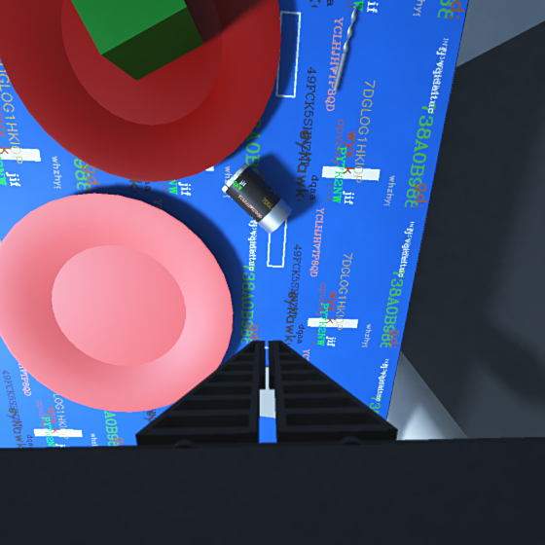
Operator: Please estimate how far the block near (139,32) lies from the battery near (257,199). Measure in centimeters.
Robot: 14.2 cm
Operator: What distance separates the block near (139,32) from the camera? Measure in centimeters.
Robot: 21.8 cm
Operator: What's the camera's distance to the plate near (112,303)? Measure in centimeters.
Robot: 34.7 cm
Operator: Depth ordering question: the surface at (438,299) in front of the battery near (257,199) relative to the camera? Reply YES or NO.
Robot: NO
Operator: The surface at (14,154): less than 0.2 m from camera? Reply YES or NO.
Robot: NO
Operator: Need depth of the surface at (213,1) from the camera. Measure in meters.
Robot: 0.270 m
